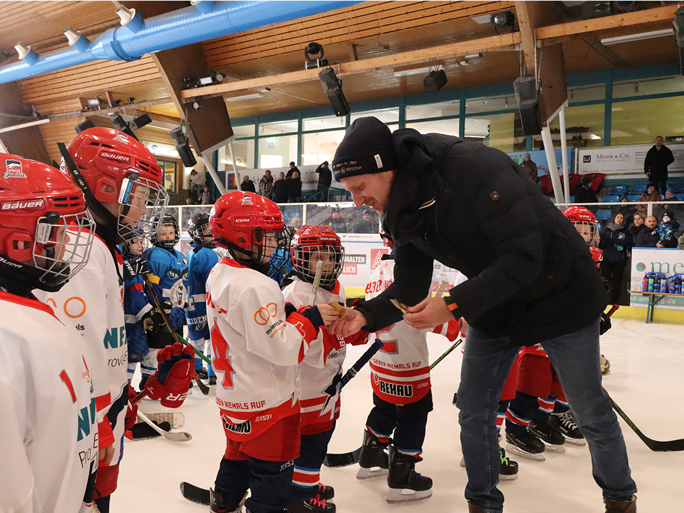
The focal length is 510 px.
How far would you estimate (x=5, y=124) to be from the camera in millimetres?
13324

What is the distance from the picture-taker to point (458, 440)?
3.12m

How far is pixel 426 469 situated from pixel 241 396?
1371 mm

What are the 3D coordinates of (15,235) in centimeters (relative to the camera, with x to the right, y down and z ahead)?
(-60, -4, 95)

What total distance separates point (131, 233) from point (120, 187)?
0.15 meters

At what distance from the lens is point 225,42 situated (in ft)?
34.1

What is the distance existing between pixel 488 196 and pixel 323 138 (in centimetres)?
1456

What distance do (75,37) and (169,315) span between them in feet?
24.9

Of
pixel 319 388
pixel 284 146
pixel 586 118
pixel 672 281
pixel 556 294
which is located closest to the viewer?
pixel 556 294

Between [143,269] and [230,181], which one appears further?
[230,181]

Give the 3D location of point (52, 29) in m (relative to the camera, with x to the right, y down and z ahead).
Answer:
(-5.85, -4.60, 10.50)

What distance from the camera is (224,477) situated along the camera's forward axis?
197 cm

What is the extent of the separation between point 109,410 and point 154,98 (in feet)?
43.5

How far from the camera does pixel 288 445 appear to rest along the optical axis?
188 cm

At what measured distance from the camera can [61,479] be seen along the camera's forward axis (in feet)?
2.89

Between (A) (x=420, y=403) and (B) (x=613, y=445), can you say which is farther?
(A) (x=420, y=403)

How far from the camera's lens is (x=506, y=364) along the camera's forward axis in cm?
183

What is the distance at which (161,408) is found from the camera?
380 cm

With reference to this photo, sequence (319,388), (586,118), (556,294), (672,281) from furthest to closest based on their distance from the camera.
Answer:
(586,118)
(672,281)
(319,388)
(556,294)

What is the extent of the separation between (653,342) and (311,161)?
37.7ft

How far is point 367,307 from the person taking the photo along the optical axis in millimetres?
1911

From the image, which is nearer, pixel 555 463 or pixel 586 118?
pixel 555 463

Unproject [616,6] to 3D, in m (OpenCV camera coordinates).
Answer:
(4.04, -3.69, 7.50)
